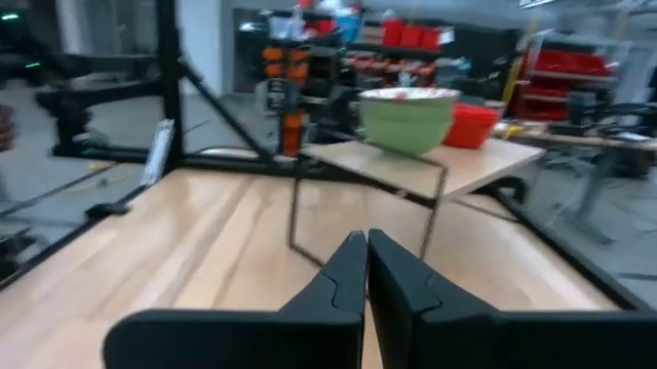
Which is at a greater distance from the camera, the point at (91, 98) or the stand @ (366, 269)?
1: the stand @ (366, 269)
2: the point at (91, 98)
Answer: 2
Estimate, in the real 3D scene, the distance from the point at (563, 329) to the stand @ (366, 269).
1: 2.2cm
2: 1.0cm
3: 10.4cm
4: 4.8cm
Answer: 4
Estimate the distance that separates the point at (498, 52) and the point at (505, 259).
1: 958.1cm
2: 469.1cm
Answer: 2
